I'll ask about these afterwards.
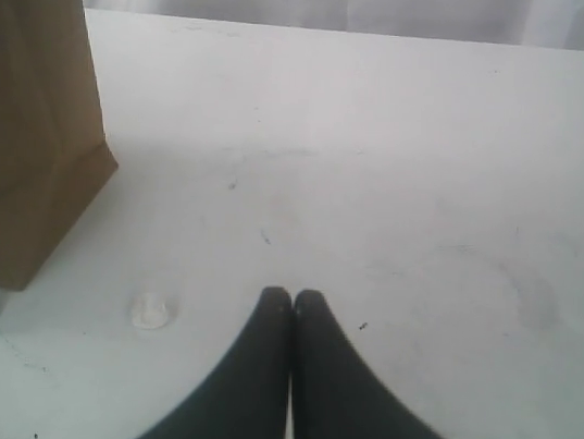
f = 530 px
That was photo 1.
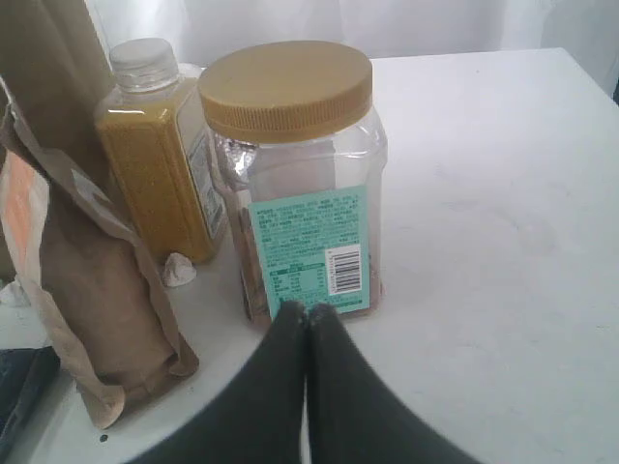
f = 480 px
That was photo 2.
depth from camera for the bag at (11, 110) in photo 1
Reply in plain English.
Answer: The bag at (11, 110) in photo 1 lies at roughly 32.7cm from the camera.
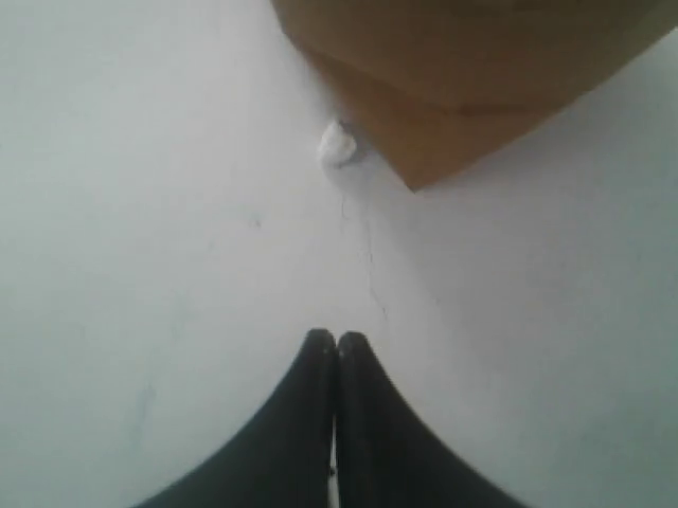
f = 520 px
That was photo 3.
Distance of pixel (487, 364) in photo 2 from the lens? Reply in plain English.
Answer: The z-distance from the camera to pixel (487, 364) in photo 2 is 28.0cm.
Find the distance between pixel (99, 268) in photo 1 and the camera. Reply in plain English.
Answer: Pixel (99, 268) in photo 1 sits 40.0cm from the camera.
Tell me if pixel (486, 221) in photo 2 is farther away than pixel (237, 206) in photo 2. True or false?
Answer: true
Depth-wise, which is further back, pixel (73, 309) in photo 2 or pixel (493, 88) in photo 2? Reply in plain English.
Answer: Ranking pixel (73, 309) in photo 2 and pixel (493, 88) in photo 2 by depth, the farther comes out as pixel (493, 88) in photo 2.
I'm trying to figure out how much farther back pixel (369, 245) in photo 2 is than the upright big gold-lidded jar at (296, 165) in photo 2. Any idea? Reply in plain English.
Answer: Pixel (369, 245) in photo 2 is more remote from the camera than the upright big gold-lidded jar at (296, 165) in photo 2 by 4.1cm.
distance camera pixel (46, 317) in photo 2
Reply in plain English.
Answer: Seen from the camera, pixel (46, 317) in photo 2 lies at a depth of 21.9cm.
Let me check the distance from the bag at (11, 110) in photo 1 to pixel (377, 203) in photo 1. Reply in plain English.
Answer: In the real scene, the bag at (11, 110) in photo 1 and pixel (377, 203) in photo 1 are separated by 27.7cm, point to point.
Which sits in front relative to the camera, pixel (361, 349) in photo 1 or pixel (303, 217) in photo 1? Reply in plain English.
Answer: For pixel (361, 349) in photo 1 versus pixel (303, 217) in photo 1, closer to the camera is pixel (361, 349) in photo 1.
